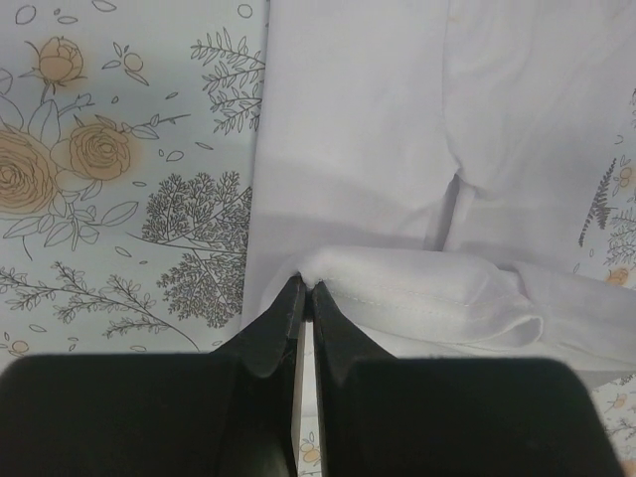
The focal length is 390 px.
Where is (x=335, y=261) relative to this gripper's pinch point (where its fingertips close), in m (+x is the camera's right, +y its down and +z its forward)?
(0.011, -0.010, 0.007)

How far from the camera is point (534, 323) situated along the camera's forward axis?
17.5 centimetres

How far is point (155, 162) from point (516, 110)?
0.637 ft

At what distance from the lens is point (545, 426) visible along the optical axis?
0.030m

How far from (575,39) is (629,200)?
0.122m

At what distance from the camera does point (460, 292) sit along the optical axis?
16.6cm

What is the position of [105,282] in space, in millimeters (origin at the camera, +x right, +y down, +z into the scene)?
(-107, 21, 203)

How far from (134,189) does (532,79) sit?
0.219m

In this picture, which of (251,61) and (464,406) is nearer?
(464,406)

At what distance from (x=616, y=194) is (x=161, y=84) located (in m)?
0.291

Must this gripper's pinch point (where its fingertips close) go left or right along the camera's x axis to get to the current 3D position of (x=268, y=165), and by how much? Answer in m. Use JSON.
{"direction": "left", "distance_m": 0.020}

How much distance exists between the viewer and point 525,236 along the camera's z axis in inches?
9.70

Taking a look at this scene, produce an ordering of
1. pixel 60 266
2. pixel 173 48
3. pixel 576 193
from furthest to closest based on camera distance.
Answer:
pixel 576 193 > pixel 60 266 > pixel 173 48

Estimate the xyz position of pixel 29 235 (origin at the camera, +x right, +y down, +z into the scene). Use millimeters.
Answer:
(-136, -3, 186)

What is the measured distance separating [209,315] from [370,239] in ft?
0.331

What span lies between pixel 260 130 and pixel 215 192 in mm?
39

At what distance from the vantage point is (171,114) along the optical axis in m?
0.182

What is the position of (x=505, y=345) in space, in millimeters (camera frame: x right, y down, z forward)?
(92, 49, 182)

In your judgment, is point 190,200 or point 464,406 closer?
point 464,406

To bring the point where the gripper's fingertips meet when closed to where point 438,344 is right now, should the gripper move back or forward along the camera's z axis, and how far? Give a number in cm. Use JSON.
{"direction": "forward", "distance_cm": 3.8}

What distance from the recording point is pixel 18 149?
0.173m

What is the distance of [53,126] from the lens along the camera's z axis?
6.81 inches

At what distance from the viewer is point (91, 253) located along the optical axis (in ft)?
0.643

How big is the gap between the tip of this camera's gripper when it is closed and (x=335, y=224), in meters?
0.069

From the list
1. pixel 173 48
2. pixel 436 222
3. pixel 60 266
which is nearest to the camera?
pixel 173 48

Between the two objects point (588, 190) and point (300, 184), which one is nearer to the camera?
point (300, 184)

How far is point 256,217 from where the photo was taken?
0.208 meters
